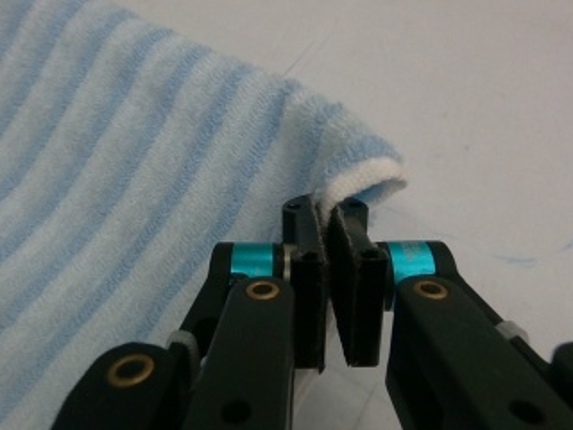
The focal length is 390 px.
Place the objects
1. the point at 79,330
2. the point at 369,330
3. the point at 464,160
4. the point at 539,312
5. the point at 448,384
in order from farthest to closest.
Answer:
the point at 464,160
the point at 539,312
the point at 79,330
the point at 369,330
the point at 448,384

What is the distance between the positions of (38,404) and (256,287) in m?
0.067

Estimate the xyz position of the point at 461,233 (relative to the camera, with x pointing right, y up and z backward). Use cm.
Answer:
(6.1, -0.7, -13.7)

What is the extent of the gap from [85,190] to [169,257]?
0.045 meters

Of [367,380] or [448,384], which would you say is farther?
[367,380]

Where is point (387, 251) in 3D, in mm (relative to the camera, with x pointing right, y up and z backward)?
(20, -7, -79)

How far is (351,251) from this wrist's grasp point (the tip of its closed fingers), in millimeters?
37

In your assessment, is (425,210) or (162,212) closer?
(162,212)

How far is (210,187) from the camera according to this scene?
0.386 feet

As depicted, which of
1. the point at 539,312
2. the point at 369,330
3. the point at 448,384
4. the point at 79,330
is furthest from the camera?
the point at 539,312

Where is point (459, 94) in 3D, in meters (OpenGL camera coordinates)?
(0.077, 0.054, -0.173)

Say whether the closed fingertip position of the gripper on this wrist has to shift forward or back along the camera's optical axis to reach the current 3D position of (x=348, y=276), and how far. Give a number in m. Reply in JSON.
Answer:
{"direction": "back", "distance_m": 0.034}

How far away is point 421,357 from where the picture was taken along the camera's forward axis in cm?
5.9

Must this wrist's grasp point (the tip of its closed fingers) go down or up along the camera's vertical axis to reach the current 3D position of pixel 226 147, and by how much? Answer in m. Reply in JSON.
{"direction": "up", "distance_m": 0.027}

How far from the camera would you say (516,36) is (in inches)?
7.68

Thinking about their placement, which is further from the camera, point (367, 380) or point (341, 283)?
point (367, 380)

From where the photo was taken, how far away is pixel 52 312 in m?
0.104

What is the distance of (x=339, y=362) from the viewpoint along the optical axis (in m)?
0.112

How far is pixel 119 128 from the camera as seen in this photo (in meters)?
0.138

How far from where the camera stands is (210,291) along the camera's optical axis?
7.3cm

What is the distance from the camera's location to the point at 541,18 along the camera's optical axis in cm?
20.3

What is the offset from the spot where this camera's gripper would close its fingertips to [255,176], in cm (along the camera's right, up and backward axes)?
(-1.6, 1.8, -0.3)

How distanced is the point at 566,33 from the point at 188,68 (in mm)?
191

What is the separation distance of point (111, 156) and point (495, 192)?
14.0cm

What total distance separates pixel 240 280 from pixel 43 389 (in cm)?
6.4

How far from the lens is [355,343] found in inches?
3.13
